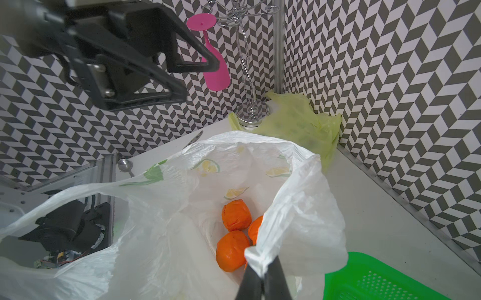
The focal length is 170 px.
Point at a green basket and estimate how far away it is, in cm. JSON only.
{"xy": [366, 280], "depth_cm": 29.3}
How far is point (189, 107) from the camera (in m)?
0.651
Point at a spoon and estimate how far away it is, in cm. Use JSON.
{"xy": [126, 165], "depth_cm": 58.2}
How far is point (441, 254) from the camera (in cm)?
36.5
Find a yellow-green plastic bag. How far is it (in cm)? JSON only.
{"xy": [293, 124], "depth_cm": 61.7}
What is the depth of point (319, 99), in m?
0.583
